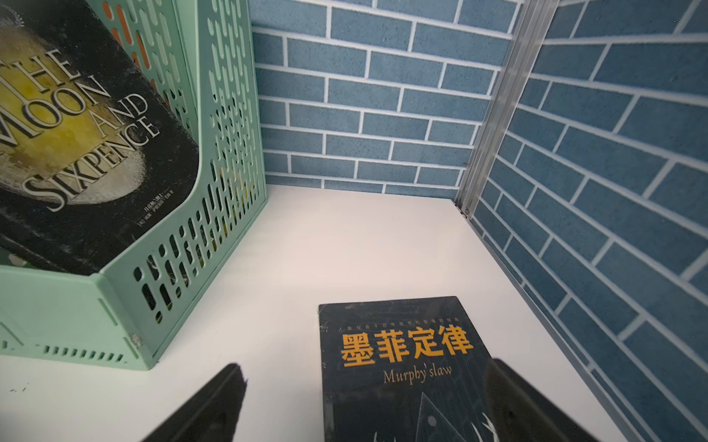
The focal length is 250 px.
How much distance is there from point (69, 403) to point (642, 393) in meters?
0.479

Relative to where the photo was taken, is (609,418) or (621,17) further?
(621,17)

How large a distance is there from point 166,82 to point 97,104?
0.129 m

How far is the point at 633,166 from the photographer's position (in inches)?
9.87

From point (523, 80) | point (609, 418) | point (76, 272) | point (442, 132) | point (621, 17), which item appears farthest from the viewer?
point (442, 132)

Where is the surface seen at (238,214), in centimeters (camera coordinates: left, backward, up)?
(14.7, -30.6, 1.7)

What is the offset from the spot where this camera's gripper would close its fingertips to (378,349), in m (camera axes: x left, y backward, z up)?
(-0.017, -0.121, -0.047)

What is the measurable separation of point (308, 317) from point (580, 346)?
0.323 m

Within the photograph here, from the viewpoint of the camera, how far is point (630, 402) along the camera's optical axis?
0.812 ft

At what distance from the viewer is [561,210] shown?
326 millimetres

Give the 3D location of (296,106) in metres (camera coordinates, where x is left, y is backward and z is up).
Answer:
(0.104, -0.423, 0.194)

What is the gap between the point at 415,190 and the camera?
1.687 feet

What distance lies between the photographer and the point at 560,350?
0.270m

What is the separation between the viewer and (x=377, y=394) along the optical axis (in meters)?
0.186

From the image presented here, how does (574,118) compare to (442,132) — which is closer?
(574,118)

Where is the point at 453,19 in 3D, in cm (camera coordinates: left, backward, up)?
(-14.2, -36.9, 29.0)

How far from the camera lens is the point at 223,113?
250mm

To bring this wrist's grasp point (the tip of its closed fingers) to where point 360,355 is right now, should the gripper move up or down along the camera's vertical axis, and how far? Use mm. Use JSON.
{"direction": "down", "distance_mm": 49}

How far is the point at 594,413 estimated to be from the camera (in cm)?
22.0

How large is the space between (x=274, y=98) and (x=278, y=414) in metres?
0.411

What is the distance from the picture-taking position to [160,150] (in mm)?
229

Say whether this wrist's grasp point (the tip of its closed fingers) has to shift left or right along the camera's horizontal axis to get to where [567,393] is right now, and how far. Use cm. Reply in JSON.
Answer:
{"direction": "right", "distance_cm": 19.4}

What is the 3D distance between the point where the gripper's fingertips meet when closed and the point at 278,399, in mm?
129

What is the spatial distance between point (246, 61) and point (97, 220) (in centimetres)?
21.4

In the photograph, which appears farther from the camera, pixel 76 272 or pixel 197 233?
pixel 197 233

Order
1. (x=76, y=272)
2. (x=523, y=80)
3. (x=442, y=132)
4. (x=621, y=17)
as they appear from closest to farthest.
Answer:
(x=76, y=272) < (x=621, y=17) < (x=523, y=80) < (x=442, y=132)

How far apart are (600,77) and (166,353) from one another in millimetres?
512
